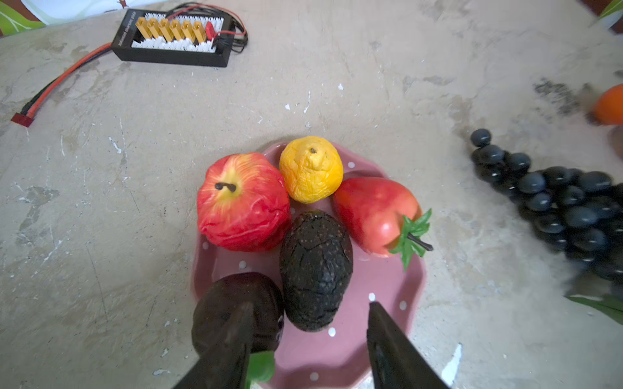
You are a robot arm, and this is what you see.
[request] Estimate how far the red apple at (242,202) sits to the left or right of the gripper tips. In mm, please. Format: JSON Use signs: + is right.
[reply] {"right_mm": -44}
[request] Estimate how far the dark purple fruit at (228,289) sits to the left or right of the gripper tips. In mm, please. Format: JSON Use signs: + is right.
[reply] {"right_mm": -52}
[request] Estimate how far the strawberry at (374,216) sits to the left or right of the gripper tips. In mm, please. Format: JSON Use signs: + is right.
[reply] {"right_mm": 48}
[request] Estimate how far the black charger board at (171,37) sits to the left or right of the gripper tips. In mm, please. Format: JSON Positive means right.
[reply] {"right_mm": -176}
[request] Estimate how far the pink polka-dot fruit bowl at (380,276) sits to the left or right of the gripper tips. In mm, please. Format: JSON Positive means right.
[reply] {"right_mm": 62}
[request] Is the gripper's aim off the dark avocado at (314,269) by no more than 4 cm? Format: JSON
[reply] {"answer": true}
